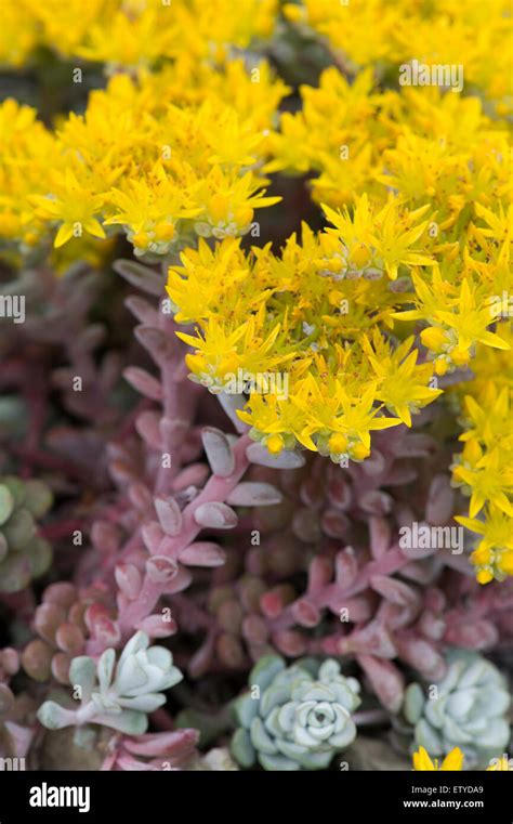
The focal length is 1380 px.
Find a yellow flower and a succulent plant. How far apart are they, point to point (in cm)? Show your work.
Yellow flower: pixel (380, 236), depth: about 24.9 cm
Succulent plant: pixel (117, 688), depth: about 26.3 cm
Gap across the image: about 9.7 cm
Depth gap = 26.3 - 24.9 = 1.4 cm
Straight-line distance = sqrt(gap across the image^2 + depth gap^2) = sqrt(9.7^2 + 1.4^2) = 9.8 cm
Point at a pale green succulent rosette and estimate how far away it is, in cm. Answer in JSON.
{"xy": [294, 715], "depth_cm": 26.9}
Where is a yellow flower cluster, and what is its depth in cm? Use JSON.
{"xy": [306, 335], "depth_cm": 25.6}
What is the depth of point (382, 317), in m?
0.255
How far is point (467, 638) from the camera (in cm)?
28.5
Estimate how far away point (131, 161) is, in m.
0.266
